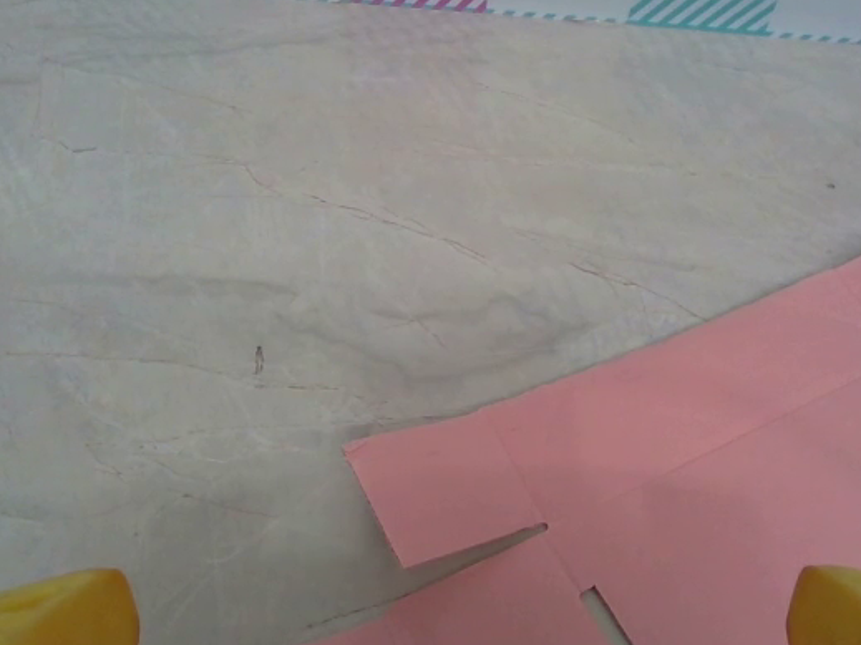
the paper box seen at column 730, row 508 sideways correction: right by 74 millimeters
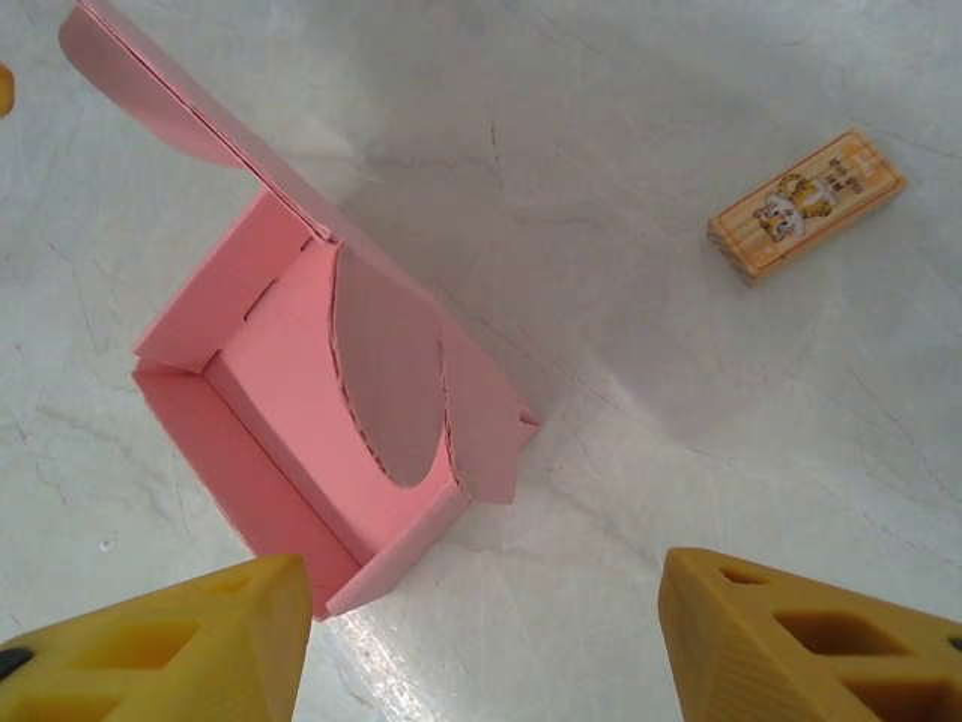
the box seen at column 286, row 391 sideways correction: left by 92 millimeters
